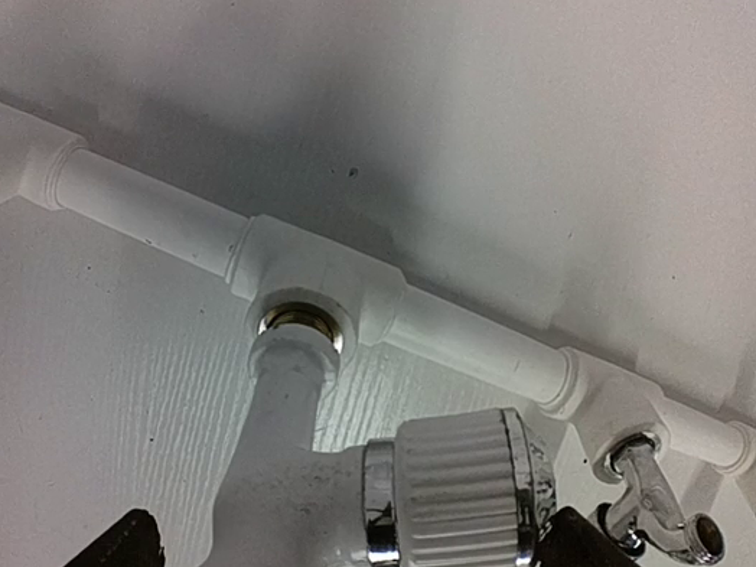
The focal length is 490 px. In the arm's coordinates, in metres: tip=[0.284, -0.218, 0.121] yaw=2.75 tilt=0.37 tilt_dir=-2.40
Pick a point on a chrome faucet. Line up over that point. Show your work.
Chrome faucet: at (648, 514)
Where the gripper would land: (357, 536)
Offset right in the image ≈ 0.116 m
Offset up in the image ≈ -0.039 m (measured parallel to the ground, though from here the point appears above the landing spot)
Image right, in the arm's axes = (cos(yaw), sin(yaw)) = (cos(2.75), sin(2.75)) = (-0.924, 0.382)
Image up, in the arm's axes = (-sin(yaw), cos(yaw)) = (-0.382, -0.924)
Move = offset right × image right + offset up × image up = 0.116 × (-0.924, 0.382) + (-0.039) × (-0.382, -0.924) = (-0.092, 0.080) m
Target = tip + move = (0.284, -0.218) + (-0.092, 0.080) = (0.192, -0.138) m
Distance to move = √((-0.092)² + 0.080²) = 0.122 m
Lined up before the move (within 0.02 m)? 0.122 ≥ 0.02, so no
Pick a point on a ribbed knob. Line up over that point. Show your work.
Ribbed knob: at (472, 476)
Where the gripper would land: (357, 536)
Offset right in the image ≈ 0.019 m
Offset up in the image ≈ 0.019 m
Image right, in the arm's axes = (cos(yaw), sin(yaw)) = (cos(2.75), sin(2.75)) = (-0.924, 0.382)
Image up, in the arm's axes = (-sin(yaw), cos(yaw)) = (-0.382, -0.924)
Move = offset right × image right + offset up × image up = 0.019 × (-0.924, 0.382) + 0.019 × (-0.382, -0.924) = (-0.025, -0.010) m
Target = tip + move = (0.284, -0.218) + (-0.025, -0.010) = (0.259, -0.228) m
Distance to move = √((-0.025)² + (-0.010)²) = 0.027 m
Lined up before the move (within 0.02 m)? 0.027 ≥ 0.02, so no
